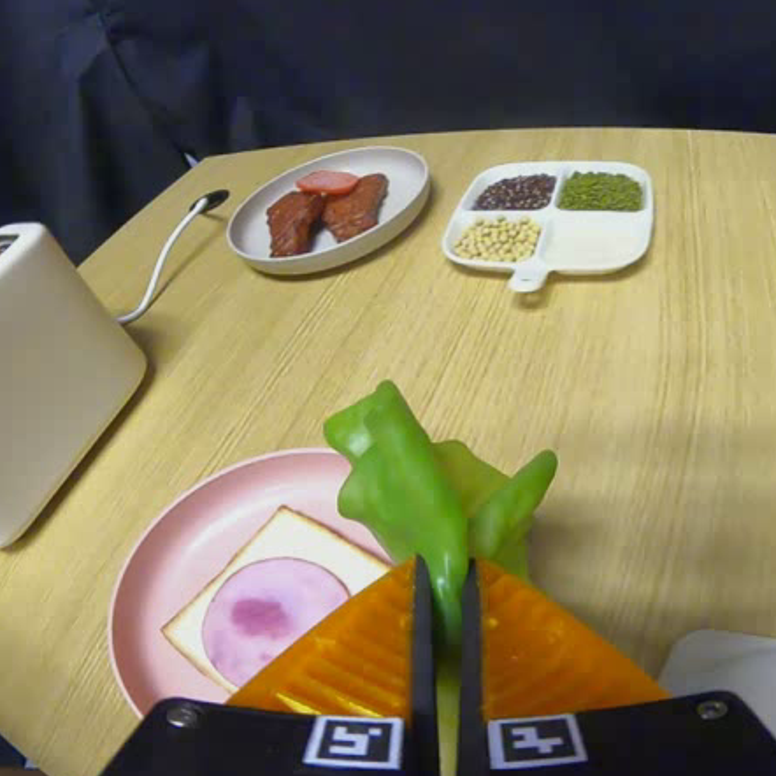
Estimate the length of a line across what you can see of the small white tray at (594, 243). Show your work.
True span ≈ 16.2 cm
Edge pixels: (446, 226), (652, 226)
Apparent span = 652 − 446 = 206 px
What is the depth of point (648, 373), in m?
0.317
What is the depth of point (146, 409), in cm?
39.4
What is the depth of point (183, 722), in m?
0.057
